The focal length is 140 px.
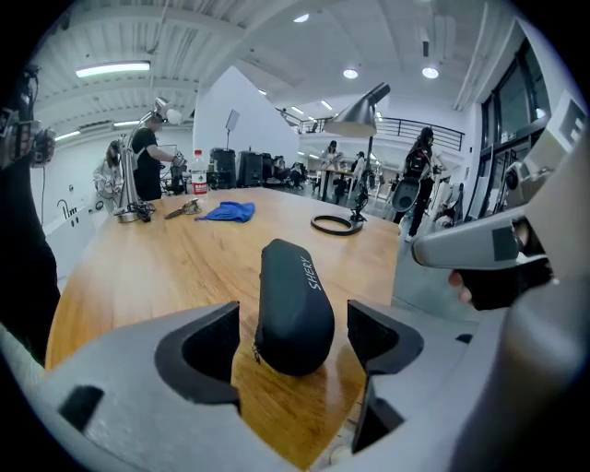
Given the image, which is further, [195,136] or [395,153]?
[395,153]

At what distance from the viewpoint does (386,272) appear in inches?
9.55

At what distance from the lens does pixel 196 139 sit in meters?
2.210

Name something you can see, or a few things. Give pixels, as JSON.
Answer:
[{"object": "case", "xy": [293, 303]}]

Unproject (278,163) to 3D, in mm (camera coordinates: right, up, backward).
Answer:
(-535, 2420, -4356)

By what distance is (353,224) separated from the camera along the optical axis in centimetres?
43.0

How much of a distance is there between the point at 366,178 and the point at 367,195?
6.1 cm

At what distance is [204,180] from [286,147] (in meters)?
5.142

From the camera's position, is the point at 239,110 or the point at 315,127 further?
the point at 315,127

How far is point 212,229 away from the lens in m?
0.325

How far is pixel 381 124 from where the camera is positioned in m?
4.056

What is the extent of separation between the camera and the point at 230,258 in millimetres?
232

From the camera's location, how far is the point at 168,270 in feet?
0.581

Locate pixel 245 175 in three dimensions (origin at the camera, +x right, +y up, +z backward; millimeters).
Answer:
(-1272, 1557, -3338)

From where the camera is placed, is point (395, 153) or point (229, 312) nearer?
point (229, 312)

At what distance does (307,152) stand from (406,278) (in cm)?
585.2

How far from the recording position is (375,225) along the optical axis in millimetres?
504

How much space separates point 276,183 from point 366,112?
4634 mm
